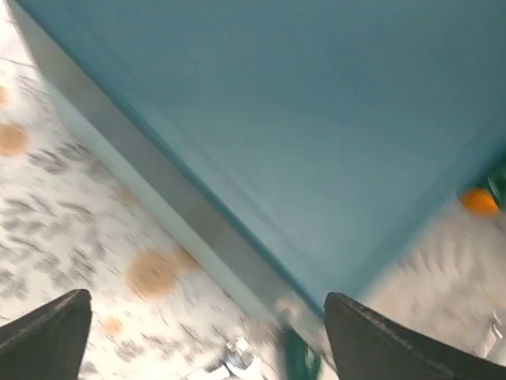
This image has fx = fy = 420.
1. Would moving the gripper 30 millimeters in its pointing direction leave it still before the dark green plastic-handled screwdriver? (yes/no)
yes
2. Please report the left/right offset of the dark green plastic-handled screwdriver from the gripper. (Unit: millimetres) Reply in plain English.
74 millimeters right to line up with the dark green plastic-handled screwdriver.
